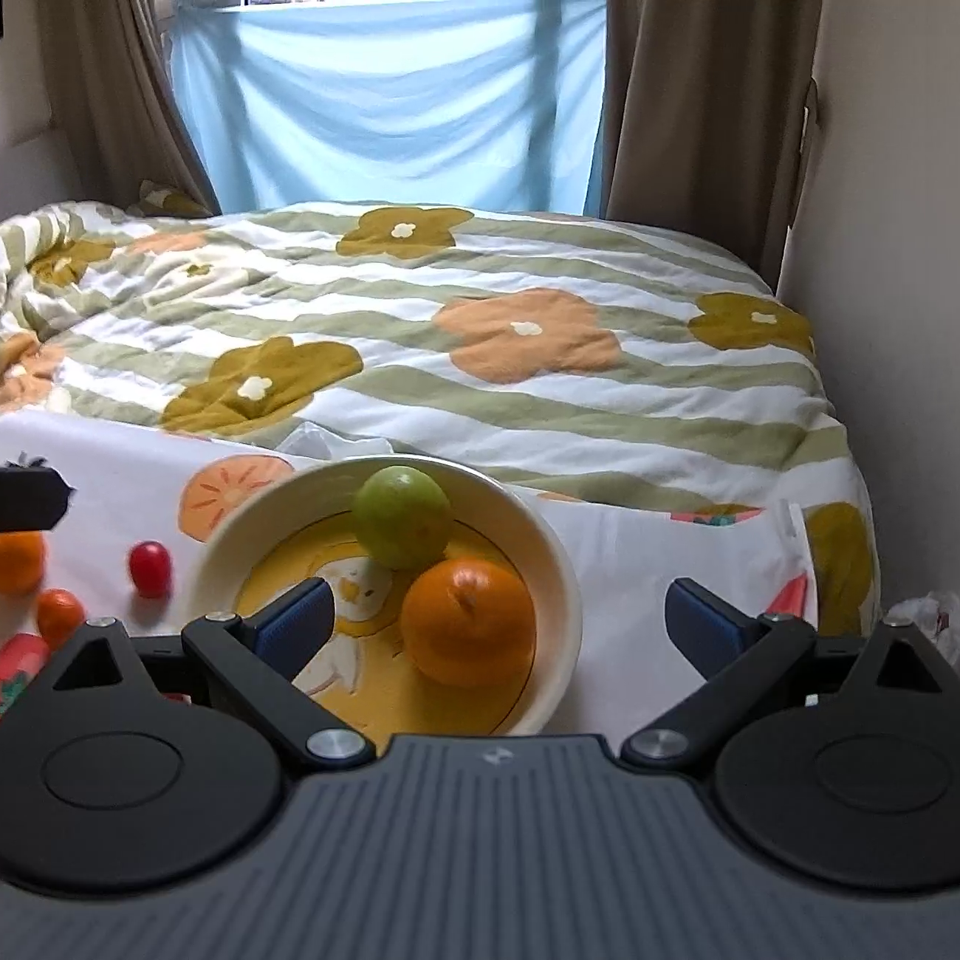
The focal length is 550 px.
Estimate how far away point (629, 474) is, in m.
0.603
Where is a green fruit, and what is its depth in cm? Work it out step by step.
Location: (404, 521)
Edge pixels: (395, 466), (410, 569)
Span in pixels = √((410 - 395)² + (569 - 466)²) = 104 px
Actual span ≈ 5.7 cm
Depth = focal length · actual span / span in pixels = 550 · 5.7 / 104 = 30.1 cm
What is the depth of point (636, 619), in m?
0.284
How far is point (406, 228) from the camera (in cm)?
111.0
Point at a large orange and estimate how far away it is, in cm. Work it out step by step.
Location: (465, 621)
Edge pixels: (399, 622), (535, 622)
Span in pixels = 535 - 399 = 136 px
Actual span ≈ 6.0 cm
Depth = focal length · actual span / span in pixels = 550 · 6.0 / 136 = 24.3 cm
